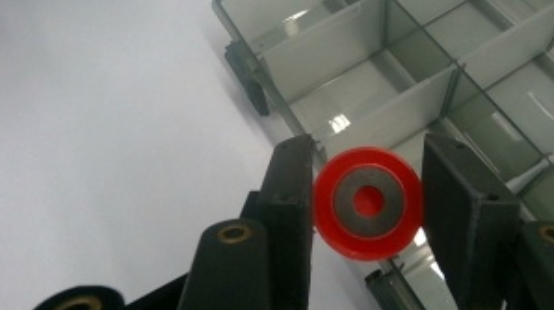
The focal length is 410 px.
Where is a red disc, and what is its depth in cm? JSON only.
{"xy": [361, 247], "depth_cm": 8.6}
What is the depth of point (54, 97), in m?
0.22
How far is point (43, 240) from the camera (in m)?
0.19
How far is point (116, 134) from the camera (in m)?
0.21
